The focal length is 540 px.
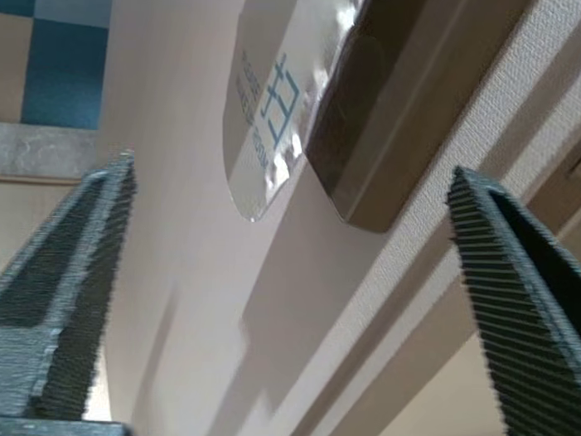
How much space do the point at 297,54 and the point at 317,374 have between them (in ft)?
0.58

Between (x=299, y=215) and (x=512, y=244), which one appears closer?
(x=512, y=244)

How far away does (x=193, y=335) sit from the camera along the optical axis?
1.611 ft

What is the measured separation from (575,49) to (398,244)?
9.6 centimetres

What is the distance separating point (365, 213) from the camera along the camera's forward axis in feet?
0.73

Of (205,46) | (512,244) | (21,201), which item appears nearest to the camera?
(512,244)

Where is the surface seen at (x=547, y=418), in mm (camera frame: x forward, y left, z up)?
(88, -40, -31)

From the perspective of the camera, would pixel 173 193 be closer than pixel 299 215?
No

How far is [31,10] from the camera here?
1.87 meters

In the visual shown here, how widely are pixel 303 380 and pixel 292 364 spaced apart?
0.01 meters

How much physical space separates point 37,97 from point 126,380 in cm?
107.1

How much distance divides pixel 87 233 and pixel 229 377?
32.8 cm

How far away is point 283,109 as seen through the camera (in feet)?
0.58

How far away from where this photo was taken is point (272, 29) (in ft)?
0.62

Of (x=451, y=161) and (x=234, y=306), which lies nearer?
(x=451, y=161)

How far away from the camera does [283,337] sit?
321 mm

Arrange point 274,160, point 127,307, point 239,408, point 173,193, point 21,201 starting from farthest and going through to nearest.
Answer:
point 21,201 → point 127,307 → point 173,193 → point 239,408 → point 274,160

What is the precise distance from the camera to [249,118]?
0.21 meters

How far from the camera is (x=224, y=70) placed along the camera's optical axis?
415 millimetres

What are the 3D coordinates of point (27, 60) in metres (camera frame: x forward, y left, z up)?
(1.653, 0.854, 0.513)

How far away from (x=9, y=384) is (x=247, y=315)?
307 millimetres

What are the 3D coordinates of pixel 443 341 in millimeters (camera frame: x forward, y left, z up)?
(246, -68, -55)

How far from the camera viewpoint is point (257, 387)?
35.6 cm
